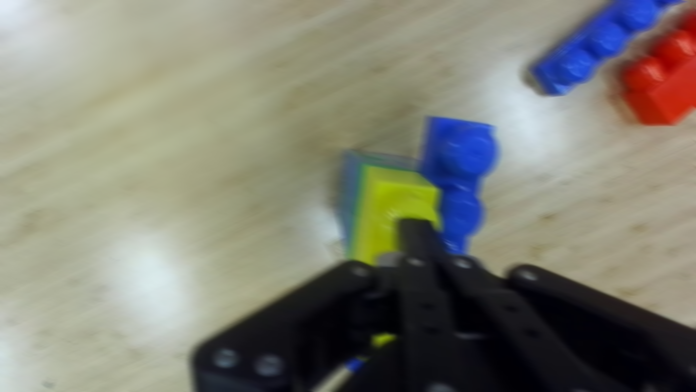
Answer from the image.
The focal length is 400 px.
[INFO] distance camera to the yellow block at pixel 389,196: 0.19 metres
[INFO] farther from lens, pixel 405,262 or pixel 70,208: pixel 70,208
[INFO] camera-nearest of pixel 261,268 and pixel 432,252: pixel 432,252
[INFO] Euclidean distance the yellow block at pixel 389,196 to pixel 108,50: 0.29 metres
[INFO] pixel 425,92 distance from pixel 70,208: 0.33 metres
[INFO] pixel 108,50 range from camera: 0.33 metres
